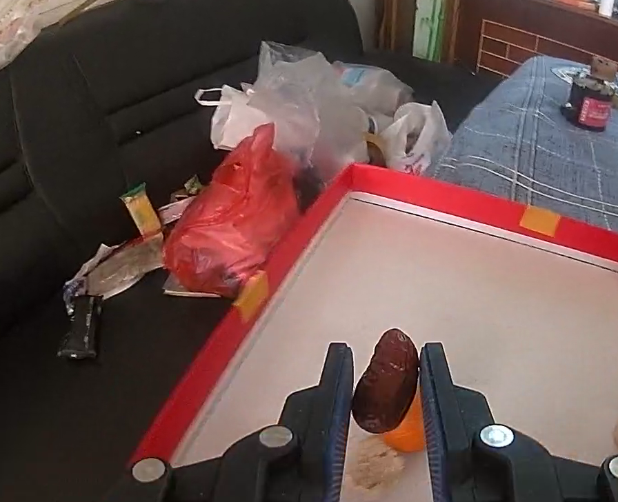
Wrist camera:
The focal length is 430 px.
Input: Camera-wise, the surface at column 402, row 32 or the surface at column 103, row 313, which is closer?
Output: The surface at column 103, row 313.
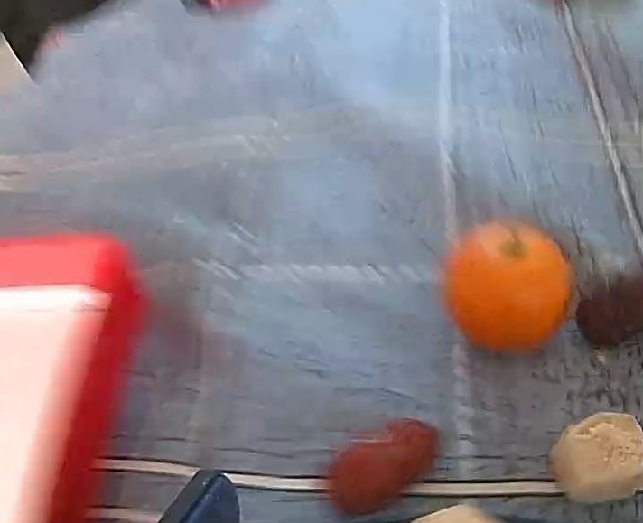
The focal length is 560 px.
Input: Camera-wise, the surface at column 105, row 450 or the surface at column 451, row 197, which is closer?
Output: The surface at column 105, row 450.
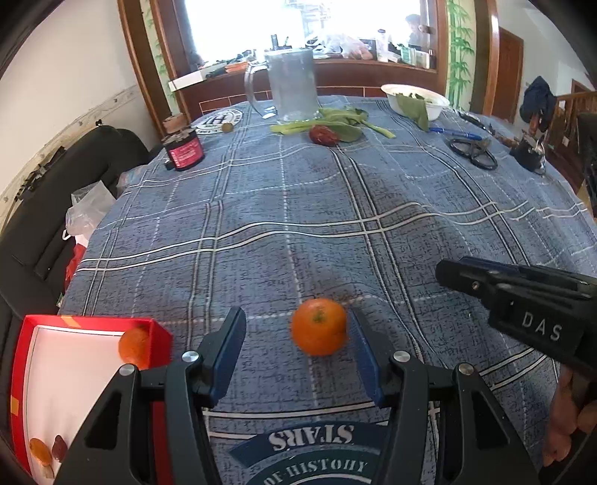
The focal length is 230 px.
Input: Camera-wise, the surface at column 345, row 304 or the surface at column 397, row 124, which is closer?
Output: The surface at column 345, row 304.
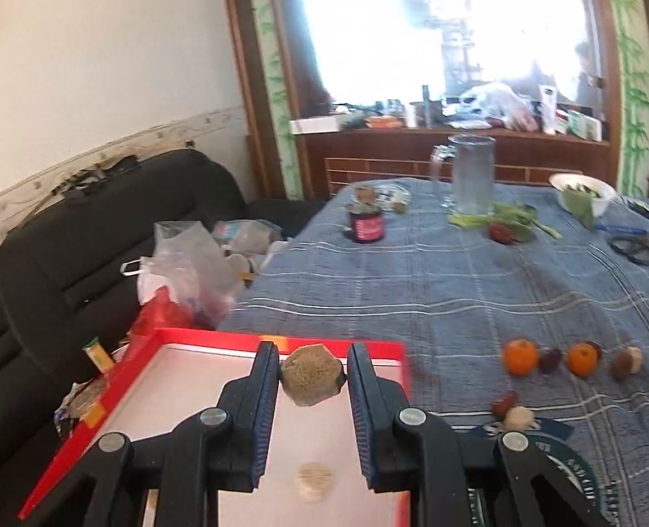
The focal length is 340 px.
Input: Camera-wise, the surface at column 150, row 241 or the surface at column 498, row 191, which is closer?
Output: The surface at column 498, row 191.
